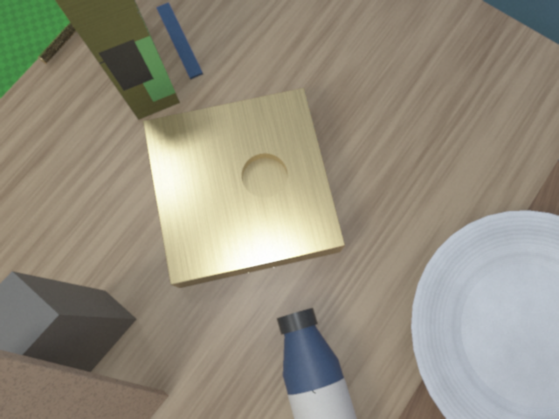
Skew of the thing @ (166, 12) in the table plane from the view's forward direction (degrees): 24
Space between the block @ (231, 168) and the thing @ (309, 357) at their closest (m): 0.04
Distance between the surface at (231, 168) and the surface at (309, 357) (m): 0.16
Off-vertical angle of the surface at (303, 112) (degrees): 90
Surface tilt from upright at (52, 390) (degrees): 21
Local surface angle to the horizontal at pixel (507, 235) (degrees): 11
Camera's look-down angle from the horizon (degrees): 76
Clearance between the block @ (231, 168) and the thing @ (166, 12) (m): 0.05
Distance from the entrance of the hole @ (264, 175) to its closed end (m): 0.01
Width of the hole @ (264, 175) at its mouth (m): 0.04
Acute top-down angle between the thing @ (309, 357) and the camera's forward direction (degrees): 15
